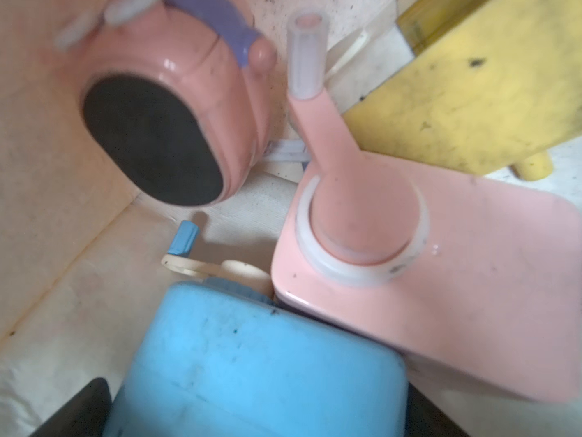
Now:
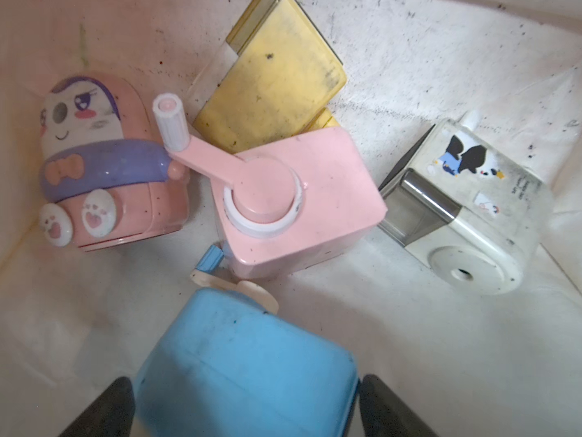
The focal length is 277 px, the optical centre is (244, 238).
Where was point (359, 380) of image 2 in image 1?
moved
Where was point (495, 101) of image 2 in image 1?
out of view
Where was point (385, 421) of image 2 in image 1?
on the gripper
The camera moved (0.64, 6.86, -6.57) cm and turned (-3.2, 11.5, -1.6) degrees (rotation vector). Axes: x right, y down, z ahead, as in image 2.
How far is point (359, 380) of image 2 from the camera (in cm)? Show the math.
In image 1: it moved, so can't triangulate
Estimated depth ≈ 9.8 cm
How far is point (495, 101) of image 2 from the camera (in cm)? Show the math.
In image 1: out of view, so can't triangulate
Estimated depth ≈ 18.0 cm
